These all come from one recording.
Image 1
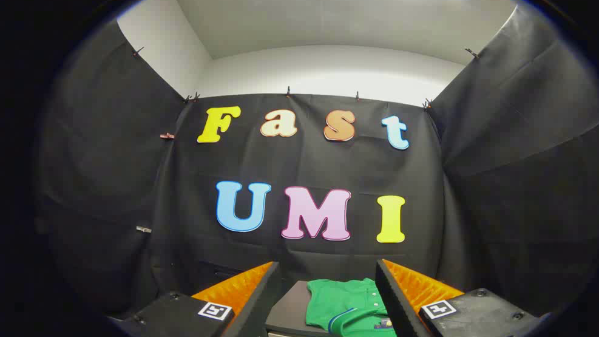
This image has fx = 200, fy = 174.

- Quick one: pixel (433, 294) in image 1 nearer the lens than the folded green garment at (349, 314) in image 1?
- Yes
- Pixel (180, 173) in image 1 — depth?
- ~45.9 inches
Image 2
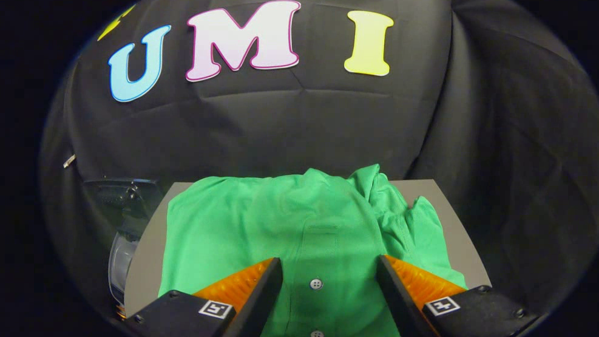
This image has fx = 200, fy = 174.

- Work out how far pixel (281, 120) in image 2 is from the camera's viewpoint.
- ~25.8 inches
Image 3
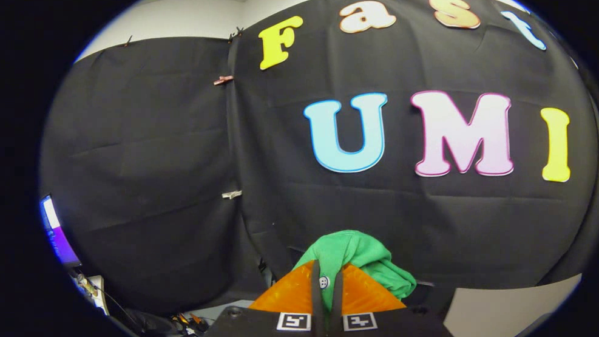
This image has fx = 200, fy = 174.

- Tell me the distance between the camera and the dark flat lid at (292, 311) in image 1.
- ~13.4 inches
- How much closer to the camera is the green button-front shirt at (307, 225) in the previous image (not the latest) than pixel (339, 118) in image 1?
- 43.0 inches
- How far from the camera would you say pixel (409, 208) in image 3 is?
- ~24.0 inches
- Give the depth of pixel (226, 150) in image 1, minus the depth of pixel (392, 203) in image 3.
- 22.5 inches
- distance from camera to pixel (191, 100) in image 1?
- ~57.7 inches
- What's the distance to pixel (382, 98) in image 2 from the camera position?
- ~24.7 inches
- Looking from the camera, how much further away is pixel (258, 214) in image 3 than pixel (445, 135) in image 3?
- ~22.1 inches
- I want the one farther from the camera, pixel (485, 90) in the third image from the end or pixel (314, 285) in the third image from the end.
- Pixel (485, 90) in the third image from the end
